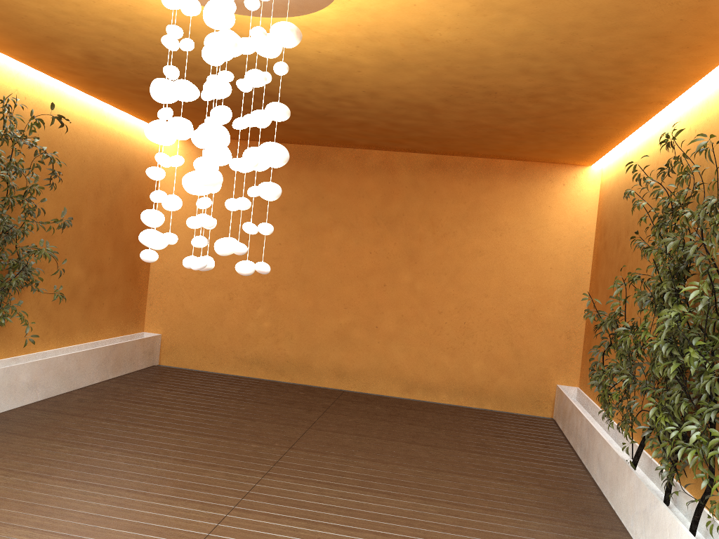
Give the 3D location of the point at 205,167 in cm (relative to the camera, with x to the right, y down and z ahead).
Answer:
(-76, -50, 306)

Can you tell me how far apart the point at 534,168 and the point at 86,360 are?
5.46m

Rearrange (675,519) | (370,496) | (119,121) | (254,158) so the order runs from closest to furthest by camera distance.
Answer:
(254,158)
(675,519)
(370,496)
(119,121)

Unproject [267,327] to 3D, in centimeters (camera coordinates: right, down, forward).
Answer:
(-116, 74, 790)

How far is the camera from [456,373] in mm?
7536

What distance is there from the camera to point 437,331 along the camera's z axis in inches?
298

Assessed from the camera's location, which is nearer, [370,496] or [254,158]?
[254,158]

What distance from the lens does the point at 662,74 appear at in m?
4.00

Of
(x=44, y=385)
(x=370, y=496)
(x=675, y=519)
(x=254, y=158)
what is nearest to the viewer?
(x=254, y=158)

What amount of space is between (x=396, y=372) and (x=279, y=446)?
2734 mm

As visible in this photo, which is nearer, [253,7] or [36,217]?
[253,7]

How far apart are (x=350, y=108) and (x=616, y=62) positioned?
2.52m

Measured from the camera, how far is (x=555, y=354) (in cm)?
736

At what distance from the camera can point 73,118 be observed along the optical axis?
6274 millimetres

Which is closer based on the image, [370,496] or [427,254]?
[370,496]

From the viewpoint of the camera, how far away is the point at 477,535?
12.5 feet

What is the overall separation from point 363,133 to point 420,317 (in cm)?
233

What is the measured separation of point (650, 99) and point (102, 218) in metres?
5.59

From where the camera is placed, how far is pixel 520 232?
24.4 feet

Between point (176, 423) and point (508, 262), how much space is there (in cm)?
417

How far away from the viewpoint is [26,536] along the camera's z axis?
127 inches

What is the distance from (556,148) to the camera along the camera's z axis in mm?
6529

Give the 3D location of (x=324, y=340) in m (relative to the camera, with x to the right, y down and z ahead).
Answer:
(-0.43, 0.89, 7.79)
